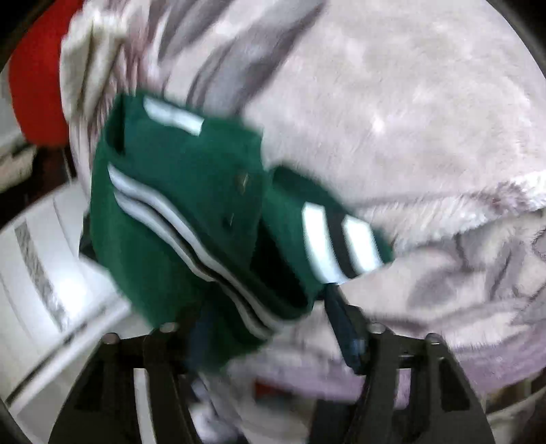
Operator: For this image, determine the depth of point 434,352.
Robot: ~2.0 in
